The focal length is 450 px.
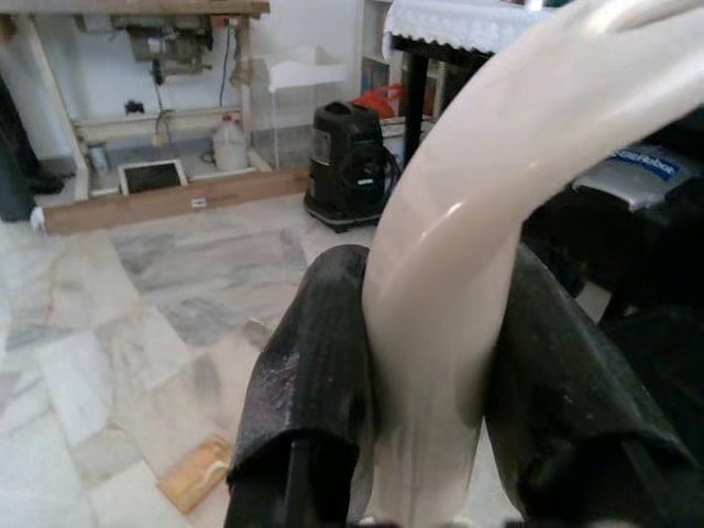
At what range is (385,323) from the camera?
64 mm

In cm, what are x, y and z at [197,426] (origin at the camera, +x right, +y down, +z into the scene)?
(-32.9, 35.6, 93.9)

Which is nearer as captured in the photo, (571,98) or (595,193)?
(571,98)

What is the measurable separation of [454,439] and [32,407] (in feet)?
3.862

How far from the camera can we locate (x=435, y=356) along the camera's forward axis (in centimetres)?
6.5

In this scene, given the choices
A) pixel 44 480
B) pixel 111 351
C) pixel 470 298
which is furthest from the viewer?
pixel 111 351

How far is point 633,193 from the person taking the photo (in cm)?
87.5

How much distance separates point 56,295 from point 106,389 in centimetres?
43.8

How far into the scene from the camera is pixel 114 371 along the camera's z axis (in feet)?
3.444

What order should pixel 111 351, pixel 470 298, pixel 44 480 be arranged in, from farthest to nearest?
pixel 111 351 → pixel 44 480 → pixel 470 298

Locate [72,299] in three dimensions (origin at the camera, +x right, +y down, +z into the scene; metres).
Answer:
(-0.795, 0.118, 1.256)

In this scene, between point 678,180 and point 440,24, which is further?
point 440,24

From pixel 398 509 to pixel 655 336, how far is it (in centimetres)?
96.8

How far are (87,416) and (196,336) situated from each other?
0.292 m

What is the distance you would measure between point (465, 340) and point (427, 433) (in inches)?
0.84

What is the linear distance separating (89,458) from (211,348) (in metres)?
0.338

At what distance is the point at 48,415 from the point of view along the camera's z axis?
0.950m

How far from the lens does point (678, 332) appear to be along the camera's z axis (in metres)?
0.866

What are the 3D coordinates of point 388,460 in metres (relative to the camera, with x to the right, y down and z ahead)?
(0.006, 0.035, 0.078)

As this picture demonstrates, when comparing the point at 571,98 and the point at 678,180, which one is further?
the point at 678,180

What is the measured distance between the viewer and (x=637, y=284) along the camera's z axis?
3.161 ft

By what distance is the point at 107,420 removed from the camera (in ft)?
3.096

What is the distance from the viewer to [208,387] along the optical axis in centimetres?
101.7
